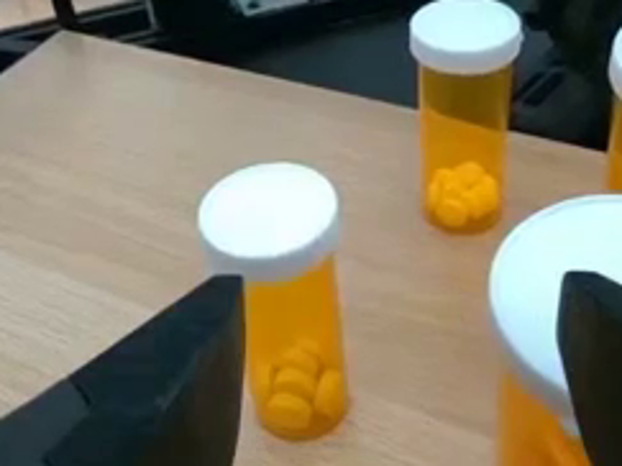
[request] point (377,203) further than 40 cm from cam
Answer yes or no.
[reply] No
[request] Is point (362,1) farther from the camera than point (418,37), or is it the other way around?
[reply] point (362,1)
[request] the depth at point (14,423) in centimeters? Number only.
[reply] 6.8
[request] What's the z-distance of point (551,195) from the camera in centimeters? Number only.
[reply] 23.8
